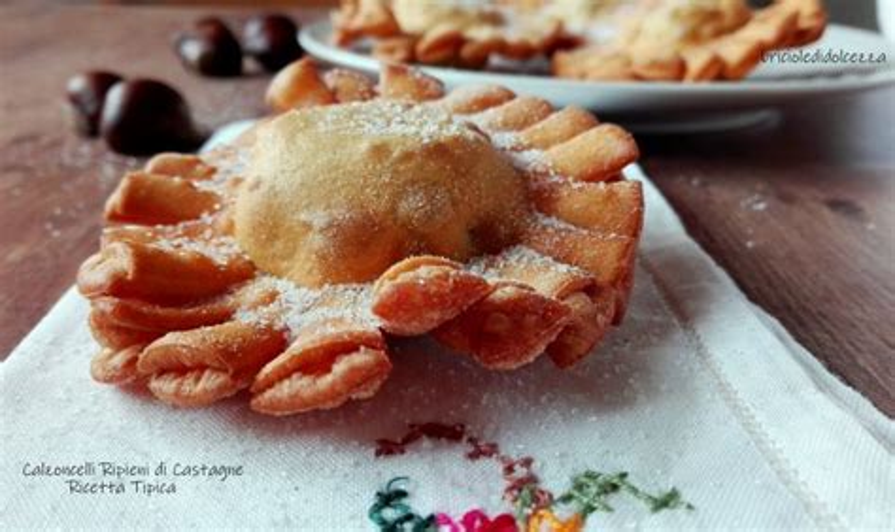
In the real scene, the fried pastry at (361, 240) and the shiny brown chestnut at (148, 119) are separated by 19 centimetres, point to point.
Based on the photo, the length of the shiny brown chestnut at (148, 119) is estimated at 3 centimetres.
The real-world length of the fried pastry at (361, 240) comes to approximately 10 centimetres.
